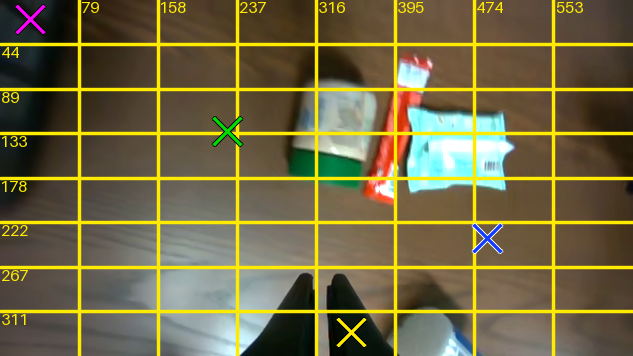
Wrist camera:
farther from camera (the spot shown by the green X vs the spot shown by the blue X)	the spot shown by the blue X
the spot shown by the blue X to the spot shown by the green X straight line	31.4 centimeters
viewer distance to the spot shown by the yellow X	6.1 centimeters
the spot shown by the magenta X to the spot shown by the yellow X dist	31.2 centimeters
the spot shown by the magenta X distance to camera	23.2 centimeters
